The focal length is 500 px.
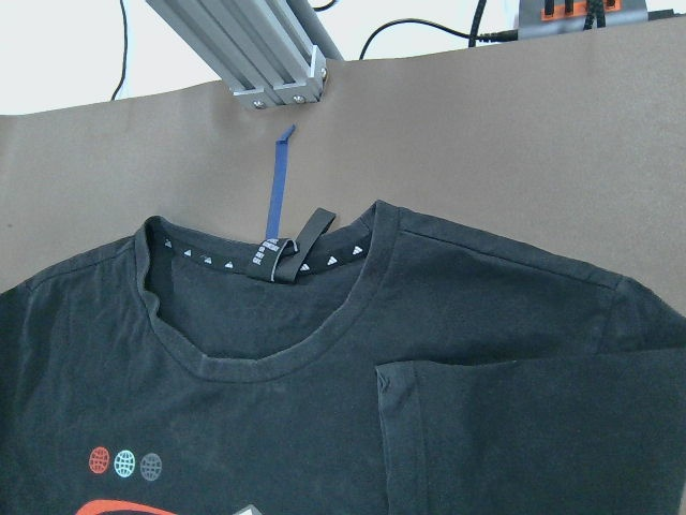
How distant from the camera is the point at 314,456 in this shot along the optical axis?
0.989ft

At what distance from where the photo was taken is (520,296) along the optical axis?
0.284m

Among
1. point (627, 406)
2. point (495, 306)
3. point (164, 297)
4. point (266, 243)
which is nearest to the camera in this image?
point (627, 406)

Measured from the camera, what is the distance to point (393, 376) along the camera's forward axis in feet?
0.968

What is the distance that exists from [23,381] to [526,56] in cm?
44.8

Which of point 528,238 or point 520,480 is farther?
point 528,238

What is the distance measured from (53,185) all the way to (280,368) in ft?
0.950

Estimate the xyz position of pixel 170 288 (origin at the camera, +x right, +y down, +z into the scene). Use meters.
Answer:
(-0.130, 0.024, 0.372)

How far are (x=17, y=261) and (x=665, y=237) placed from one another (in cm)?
49.6

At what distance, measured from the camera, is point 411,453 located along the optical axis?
27.8cm

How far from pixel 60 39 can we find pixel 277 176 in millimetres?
512

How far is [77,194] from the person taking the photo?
434mm

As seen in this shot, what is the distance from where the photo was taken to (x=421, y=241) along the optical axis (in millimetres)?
304

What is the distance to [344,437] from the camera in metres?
0.298

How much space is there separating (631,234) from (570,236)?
0.031 m

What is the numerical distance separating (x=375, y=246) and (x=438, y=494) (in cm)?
14.5

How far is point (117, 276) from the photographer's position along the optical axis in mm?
389

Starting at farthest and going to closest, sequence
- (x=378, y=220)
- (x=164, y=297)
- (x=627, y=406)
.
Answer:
(x=164, y=297)
(x=378, y=220)
(x=627, y=406)

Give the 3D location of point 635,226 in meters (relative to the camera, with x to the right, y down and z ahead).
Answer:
(0.162, -0.016, 0.276)

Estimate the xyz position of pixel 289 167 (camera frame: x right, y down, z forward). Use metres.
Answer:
(-0.040, -0.064, 0.363)

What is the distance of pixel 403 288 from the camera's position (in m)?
0.308

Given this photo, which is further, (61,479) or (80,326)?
(80,326)

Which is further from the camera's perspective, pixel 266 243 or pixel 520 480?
pixel 266 243
